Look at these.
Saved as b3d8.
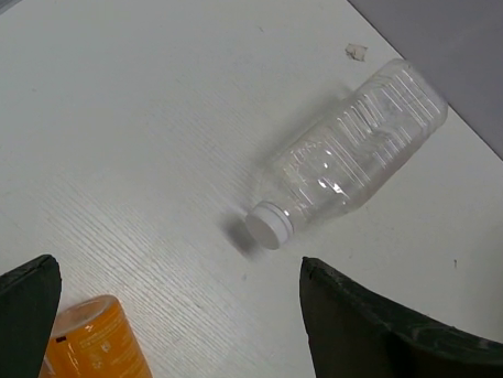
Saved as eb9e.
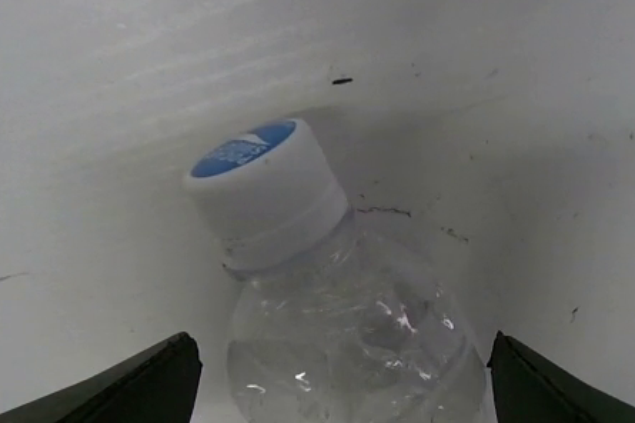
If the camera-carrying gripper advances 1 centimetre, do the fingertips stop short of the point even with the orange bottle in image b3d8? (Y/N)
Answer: Y
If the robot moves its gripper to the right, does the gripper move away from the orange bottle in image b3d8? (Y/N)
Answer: Y
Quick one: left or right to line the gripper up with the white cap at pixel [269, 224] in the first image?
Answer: right
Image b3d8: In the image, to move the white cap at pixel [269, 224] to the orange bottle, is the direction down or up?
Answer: down
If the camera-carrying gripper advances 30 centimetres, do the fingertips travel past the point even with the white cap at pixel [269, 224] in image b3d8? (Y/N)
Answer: Y
